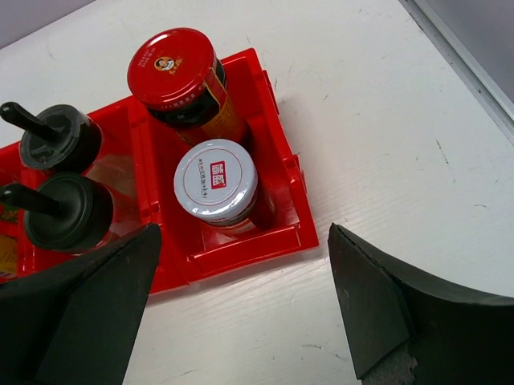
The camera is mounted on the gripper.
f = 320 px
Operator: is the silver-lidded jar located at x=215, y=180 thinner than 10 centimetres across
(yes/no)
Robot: Yes
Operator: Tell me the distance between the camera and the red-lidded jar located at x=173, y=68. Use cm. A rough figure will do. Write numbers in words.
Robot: Twenty-one centimetres
